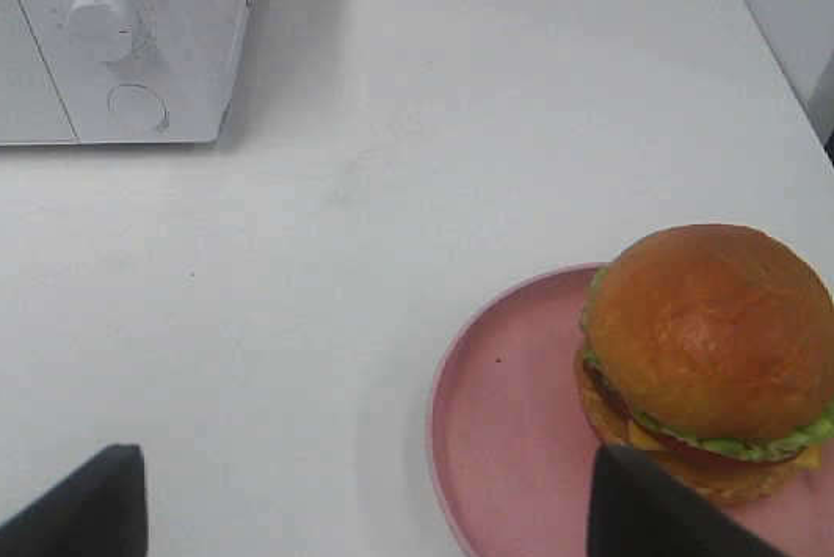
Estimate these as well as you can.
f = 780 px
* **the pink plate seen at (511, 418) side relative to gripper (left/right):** right
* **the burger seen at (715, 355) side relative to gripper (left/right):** right
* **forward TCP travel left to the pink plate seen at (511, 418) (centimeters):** 24.0
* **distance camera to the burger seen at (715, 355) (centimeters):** 31.1
